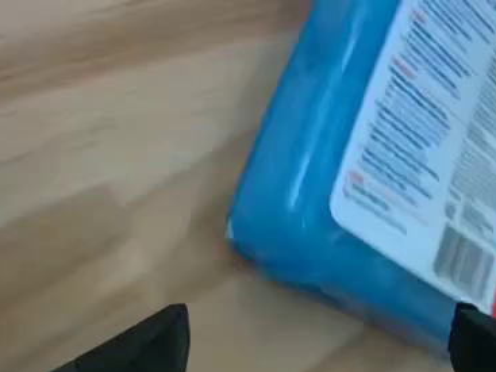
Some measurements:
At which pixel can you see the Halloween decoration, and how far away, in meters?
I don't see any Halloween decoration in this image.
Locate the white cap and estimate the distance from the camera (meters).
I don't see any white cap in this image.
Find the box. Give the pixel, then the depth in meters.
column 439, row 163, 0.14 m
